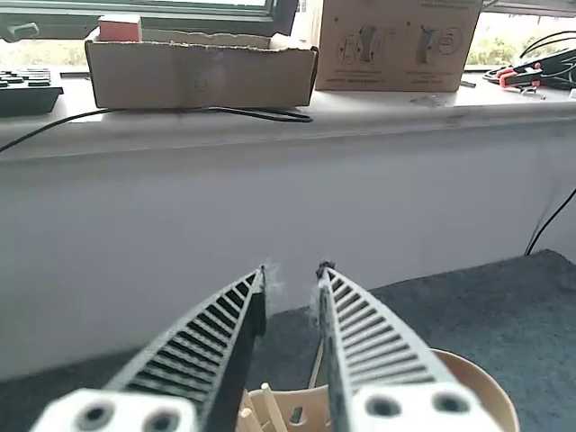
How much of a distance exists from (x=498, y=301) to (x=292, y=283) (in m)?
0.296

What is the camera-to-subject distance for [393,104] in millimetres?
434

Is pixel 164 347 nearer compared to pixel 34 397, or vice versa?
pixel 164 347

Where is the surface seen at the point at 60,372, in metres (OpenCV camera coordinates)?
(-0.249, 0.170, 0.447)

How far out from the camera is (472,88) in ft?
1.763

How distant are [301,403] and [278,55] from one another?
27.1 cm

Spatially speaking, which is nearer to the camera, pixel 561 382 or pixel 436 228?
pixel 561 382

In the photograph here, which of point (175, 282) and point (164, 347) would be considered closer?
point (164, 347)

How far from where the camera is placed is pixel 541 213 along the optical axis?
639 millimetres

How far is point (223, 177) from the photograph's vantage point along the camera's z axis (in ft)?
1.347

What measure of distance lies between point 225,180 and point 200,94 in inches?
3.72

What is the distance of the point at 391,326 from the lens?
9.3 centimetres

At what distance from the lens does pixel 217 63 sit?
0.337 m

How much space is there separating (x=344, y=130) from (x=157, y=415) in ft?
1.210

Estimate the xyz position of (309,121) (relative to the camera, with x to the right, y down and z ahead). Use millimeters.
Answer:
(19, -87, 368)

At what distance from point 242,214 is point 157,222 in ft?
0.291

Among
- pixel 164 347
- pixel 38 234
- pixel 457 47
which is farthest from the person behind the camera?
pixel 457 47

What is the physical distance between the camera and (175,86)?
0.339 meters

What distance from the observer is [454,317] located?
1.771 feet

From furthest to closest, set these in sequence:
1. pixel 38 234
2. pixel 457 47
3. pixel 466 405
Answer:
pixel 457 47
pixel 38 234
pixel 466 405

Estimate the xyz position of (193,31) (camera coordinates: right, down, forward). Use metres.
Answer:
(-0.163, -0.320, 0.702)

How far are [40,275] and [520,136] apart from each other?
0.584m

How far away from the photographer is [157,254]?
16.88 inches
